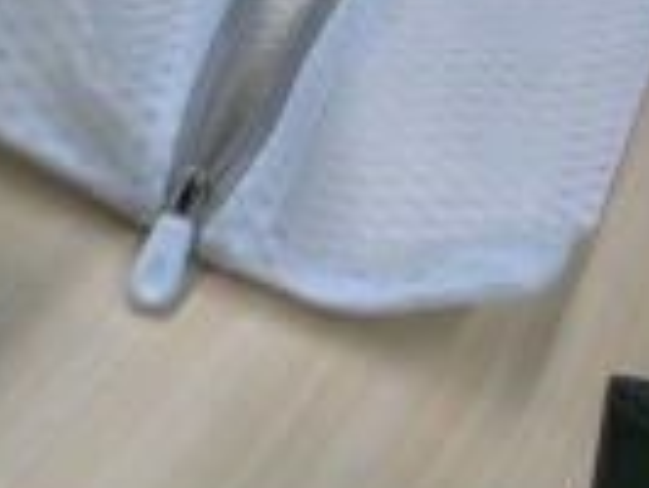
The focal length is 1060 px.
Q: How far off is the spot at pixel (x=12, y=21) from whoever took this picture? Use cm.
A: Approx. 23.0 cm.
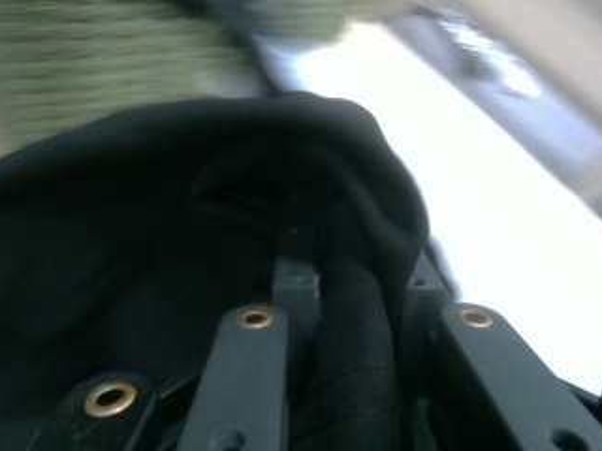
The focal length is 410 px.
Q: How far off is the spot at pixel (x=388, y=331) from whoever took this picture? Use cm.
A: Approx. 7.7 cm.
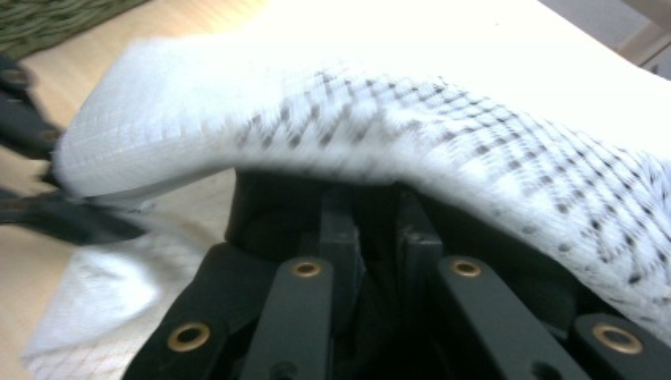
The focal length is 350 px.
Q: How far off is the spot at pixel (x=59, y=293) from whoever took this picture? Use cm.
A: Approx. 14.5 cm.
